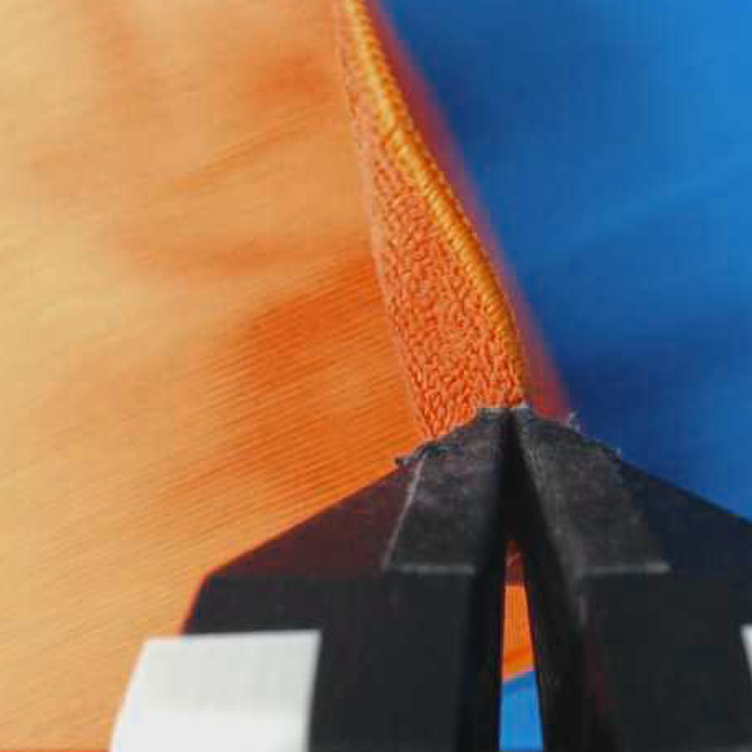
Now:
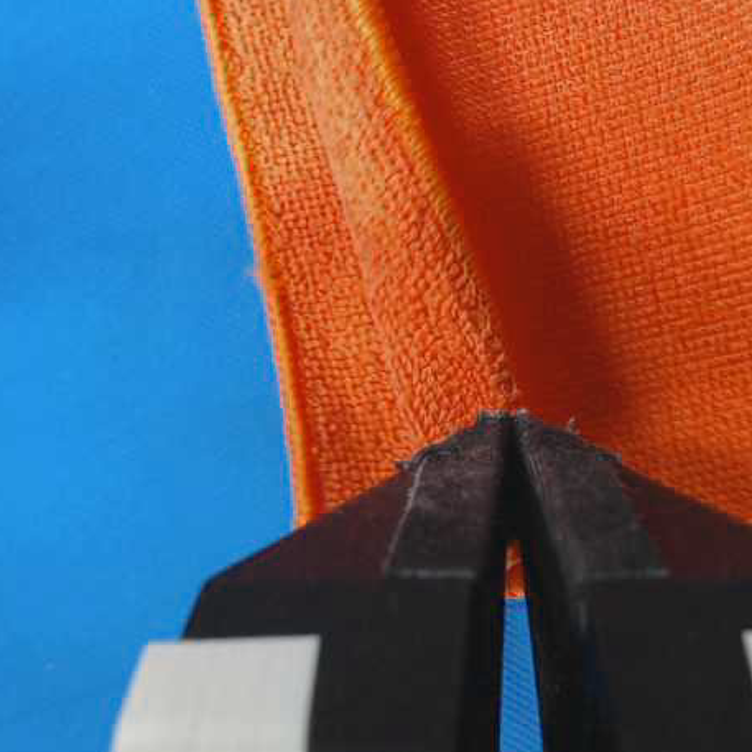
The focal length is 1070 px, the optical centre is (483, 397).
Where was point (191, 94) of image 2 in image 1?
out of view
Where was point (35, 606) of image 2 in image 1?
out of view
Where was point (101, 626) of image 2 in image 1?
out of view
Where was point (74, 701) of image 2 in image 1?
out of view
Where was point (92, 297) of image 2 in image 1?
out of view
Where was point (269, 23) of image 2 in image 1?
out of view
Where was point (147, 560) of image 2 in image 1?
out of view
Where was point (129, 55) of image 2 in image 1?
out of view
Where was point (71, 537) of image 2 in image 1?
out of view
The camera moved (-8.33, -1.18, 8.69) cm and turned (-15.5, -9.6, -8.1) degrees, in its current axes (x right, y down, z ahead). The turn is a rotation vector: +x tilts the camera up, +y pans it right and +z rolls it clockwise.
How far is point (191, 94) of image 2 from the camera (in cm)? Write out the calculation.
Match in image 1: out of view, so can't triangulate
Depth ~ 22.7 cm
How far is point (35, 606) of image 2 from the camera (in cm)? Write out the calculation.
Match in image 1: out of view, so can't triangulate
Depth ~ 22.9 cm
